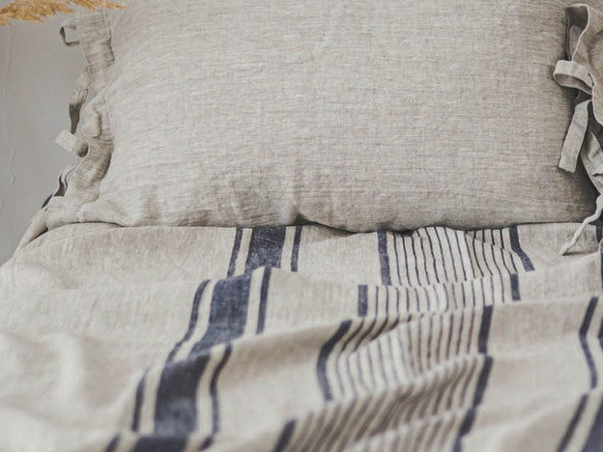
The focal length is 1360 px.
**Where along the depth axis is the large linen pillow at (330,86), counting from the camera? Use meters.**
1.720

